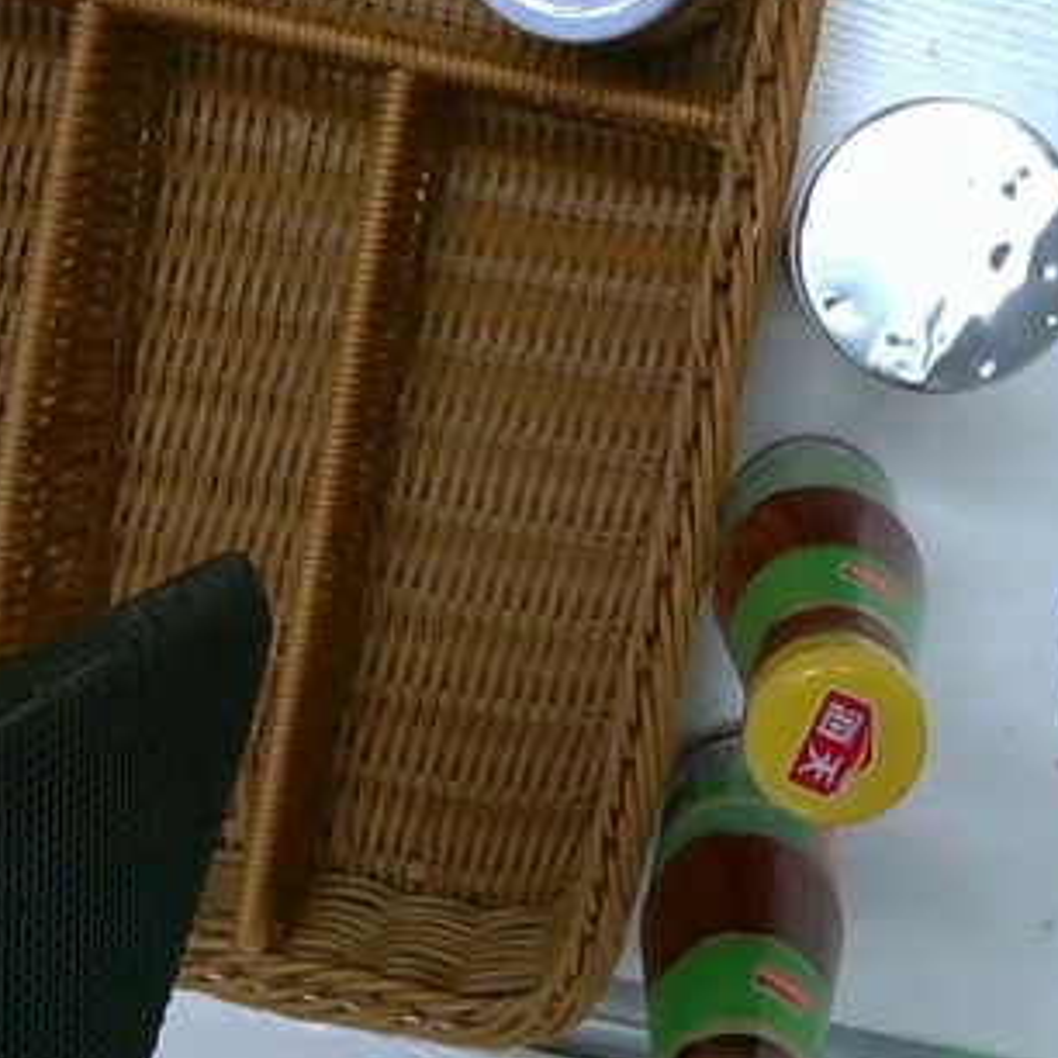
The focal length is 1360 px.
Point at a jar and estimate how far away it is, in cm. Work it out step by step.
Position in the image: (745, 904)
Endpoints: (648, 992), (831, 992)
Span in the image = 831 - 648 = 183 px
True span ≈ 4.2 cm
Depth = focal length × true span / span in the image = 1360 × 4.2 / 183 = 31.2 cm
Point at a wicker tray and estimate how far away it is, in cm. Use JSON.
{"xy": [133, 223], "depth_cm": 40.0}
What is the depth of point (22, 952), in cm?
9.9
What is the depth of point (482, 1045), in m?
0.387
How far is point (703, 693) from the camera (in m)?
0.434
